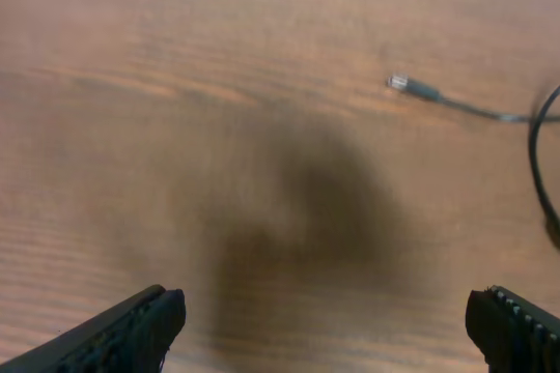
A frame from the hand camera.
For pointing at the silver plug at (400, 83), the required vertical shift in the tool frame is up.
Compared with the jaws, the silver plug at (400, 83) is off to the right.
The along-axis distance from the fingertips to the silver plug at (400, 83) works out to 0.219 metres.
